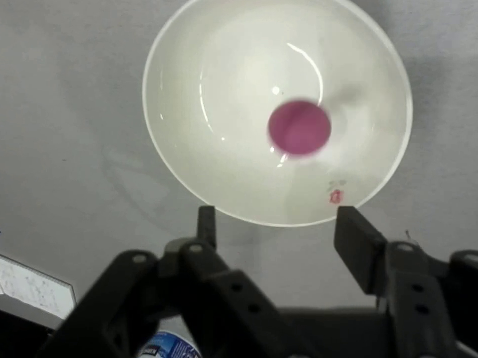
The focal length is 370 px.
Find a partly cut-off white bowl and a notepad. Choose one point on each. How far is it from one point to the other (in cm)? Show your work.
Partly cut-off white bowl: at (250, 55), depth ~ 27.9 cm
Notepad: at (15, 280), depth ~ 72.3 cm
Difference across the image ~ 50.4 cm
Depth difference = 72.3 - 27.9 = 44.4 cm
Straight-line distance = sqrt(difference across the image**2 + depth difference**2) = sqrt(50.4**2 + 44.4**2) = 67.2 cm
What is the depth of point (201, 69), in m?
0.29
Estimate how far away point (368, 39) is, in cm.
20.4
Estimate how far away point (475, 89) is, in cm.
25.0
